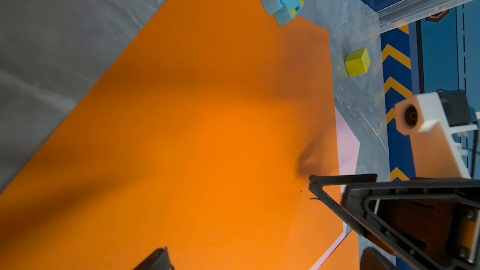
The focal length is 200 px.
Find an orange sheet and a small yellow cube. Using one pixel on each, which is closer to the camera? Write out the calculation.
Orange sheet: at (182, 157), depth ≈ 14.5 cm
Small yellow cube: at (357, 61), depth ≈ 33.2 cm
Depths: 14.5 < 33.2
Closer: orange sheet
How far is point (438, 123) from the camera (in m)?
0.17
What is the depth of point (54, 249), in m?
0.10
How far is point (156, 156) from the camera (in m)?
0.13
